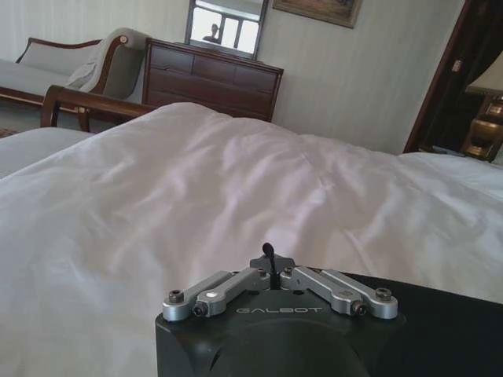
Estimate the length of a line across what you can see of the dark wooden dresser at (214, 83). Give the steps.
Actual size ≈ 113.5 cm
Edges: (145, 71), (277, 94)
Size in the image = sqrt((277 - 145)^2 + (94 - 71)^2) = 134 px
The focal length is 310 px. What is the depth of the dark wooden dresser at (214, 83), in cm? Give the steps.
Depth = focal length * actual size / size in the image = 310 * 113.5 / 134 = 262.6 cm
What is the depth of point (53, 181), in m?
0.376
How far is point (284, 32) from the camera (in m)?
2.939
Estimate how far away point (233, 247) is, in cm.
37.4
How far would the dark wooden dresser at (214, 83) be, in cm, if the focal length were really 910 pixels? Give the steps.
Depth = focal length * actual size / size in the image = 910 * 113.5 / 134 = 770.8 cm
